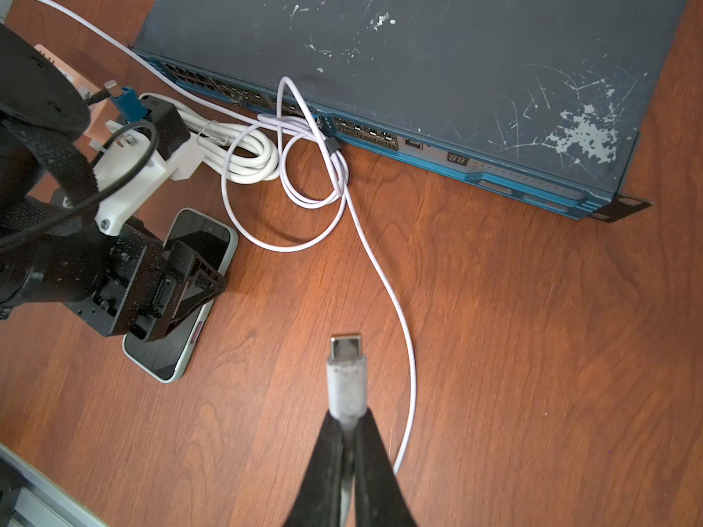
The real-world distance between the spot at (138, 116) and the spot at (196, 48) is approximately 121 millimetres.
The estimated distance from the spot at (284, 445) to the spot at (120, 426) is 174 millimetres.
The estimated distance from the spot at (364, 189) to the spot at (668, 300) is 237 millimetres.
